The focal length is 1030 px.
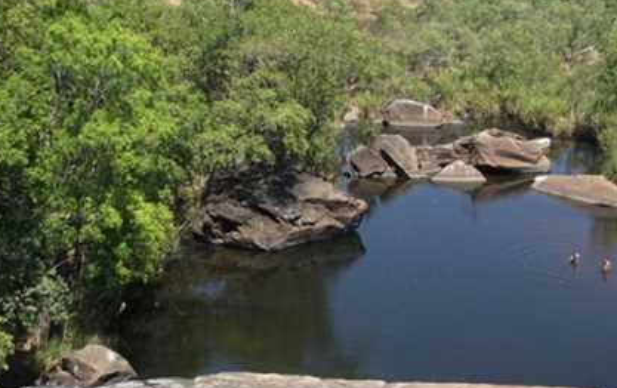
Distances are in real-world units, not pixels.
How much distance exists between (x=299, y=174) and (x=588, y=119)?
25.0 meters

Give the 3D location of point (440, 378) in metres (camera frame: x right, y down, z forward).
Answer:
(4.31, 6.02, 33.40)

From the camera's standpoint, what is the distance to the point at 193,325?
38434 millimetres

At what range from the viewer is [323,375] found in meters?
33.6

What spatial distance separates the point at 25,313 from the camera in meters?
30.5

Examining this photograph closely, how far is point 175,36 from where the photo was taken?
47.5 metres

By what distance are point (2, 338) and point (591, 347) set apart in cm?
1979

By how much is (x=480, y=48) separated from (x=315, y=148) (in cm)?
2919

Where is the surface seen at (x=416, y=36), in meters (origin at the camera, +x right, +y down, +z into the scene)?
(8.05, -11.73, 76.13)

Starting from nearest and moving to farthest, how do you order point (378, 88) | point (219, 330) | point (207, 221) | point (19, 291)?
1. point (19, 291)
2. point (219, 330)
3. point (207, 221)
4. point (378, 88)

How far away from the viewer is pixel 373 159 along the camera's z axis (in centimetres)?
5771

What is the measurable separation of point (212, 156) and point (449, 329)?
12632 mm

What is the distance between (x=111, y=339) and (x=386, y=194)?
22825 millimetres

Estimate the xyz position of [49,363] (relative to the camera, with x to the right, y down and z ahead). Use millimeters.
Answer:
(-7954, 5209, 31744)

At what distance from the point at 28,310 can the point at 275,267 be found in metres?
15.9

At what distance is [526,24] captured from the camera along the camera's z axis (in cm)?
7704

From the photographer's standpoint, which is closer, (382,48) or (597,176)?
(597,176)

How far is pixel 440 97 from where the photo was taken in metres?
71.8

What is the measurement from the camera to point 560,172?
2321 inches

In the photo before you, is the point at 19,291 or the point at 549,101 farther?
the point at 549,101

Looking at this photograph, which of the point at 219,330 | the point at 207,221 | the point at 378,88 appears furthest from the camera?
the point at 378,88

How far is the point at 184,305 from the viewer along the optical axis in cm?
4020

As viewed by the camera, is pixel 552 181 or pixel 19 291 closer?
pixel 19 291
